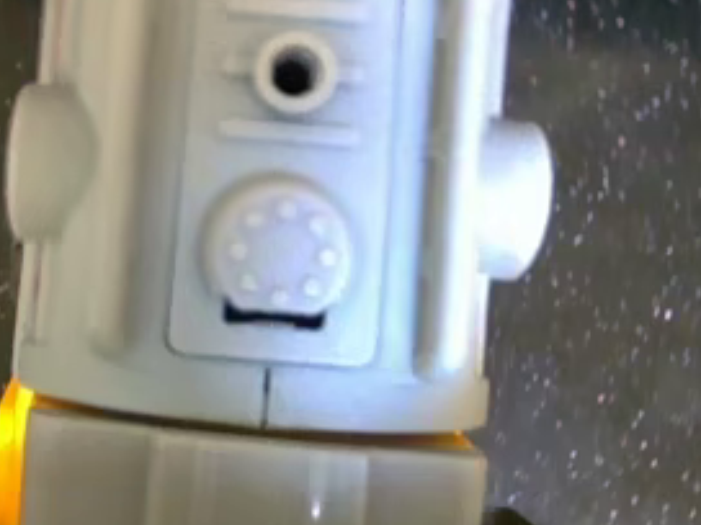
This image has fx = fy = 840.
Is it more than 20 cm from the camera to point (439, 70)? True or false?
false
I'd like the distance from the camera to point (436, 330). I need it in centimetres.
7.3 cm
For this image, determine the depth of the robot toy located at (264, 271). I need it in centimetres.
6.9 cm
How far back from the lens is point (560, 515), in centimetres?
14.8 cm
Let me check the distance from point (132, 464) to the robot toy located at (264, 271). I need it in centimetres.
2.0 cm
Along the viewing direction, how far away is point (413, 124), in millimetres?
75 mm
